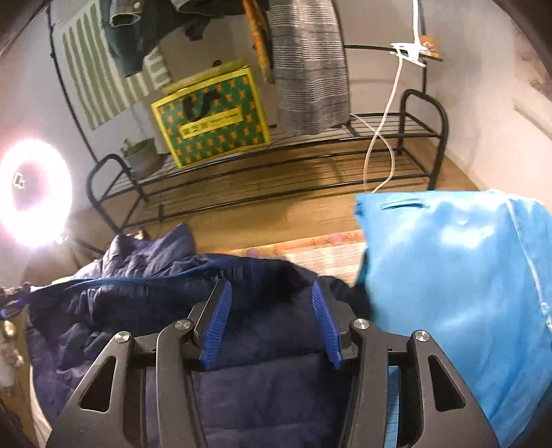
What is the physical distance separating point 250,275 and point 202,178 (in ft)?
3.098

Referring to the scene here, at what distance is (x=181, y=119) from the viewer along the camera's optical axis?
0.553 metres

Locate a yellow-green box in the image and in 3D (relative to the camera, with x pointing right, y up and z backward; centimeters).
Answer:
(210, 114), at (-18.1, 34.8, -55.3)

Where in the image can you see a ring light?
(31, 193)

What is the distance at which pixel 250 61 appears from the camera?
572 mm

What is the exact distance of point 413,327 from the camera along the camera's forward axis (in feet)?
0.287

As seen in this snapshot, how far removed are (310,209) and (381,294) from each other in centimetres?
69.5

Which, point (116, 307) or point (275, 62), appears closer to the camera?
point (116, 307)

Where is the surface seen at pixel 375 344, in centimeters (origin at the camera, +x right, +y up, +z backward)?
(3.9, -4.2, -6.3)

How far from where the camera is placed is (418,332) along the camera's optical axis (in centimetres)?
6.6

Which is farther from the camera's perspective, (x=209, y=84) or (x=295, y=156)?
(x=295, y=156)

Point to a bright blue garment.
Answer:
(459,275)

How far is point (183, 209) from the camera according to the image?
3.006 ft

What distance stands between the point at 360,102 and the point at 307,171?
53.6cm

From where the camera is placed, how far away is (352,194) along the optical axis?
80.2cm

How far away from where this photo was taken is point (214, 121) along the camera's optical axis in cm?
57.2

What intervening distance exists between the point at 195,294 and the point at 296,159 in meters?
0.925

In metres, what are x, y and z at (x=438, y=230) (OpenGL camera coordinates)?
(0.124, 0.000, -0.121)

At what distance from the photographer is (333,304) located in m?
0.090

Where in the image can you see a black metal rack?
(276, 165)
